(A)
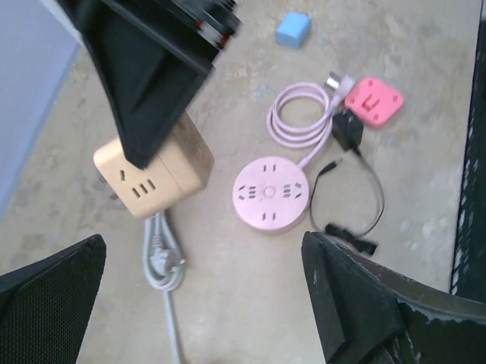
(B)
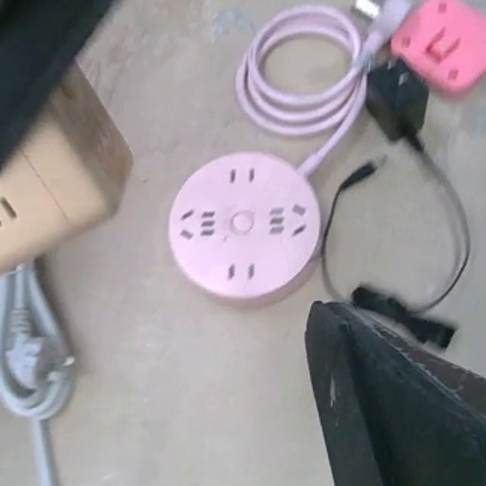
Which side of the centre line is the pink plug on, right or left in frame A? right
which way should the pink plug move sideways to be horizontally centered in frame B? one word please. left
